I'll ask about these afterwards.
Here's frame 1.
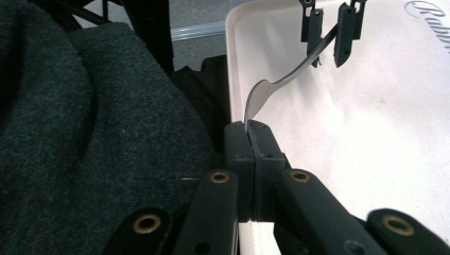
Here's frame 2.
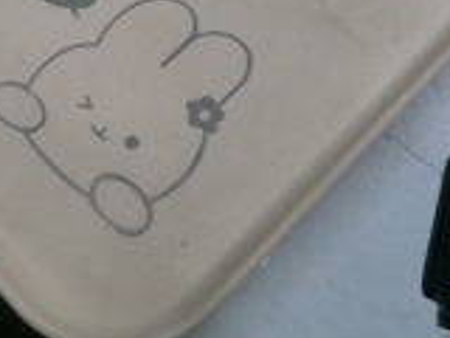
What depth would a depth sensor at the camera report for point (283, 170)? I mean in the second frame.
0.186 m
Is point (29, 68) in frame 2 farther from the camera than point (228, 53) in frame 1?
No
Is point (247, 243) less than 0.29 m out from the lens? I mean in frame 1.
Yes
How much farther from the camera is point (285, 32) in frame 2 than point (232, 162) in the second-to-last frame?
0.122 m
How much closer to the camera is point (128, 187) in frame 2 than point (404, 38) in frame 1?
0.053 m
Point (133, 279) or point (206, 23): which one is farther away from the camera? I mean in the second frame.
Point (206, 23)
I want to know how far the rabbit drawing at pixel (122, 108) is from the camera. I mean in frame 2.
0.189 m
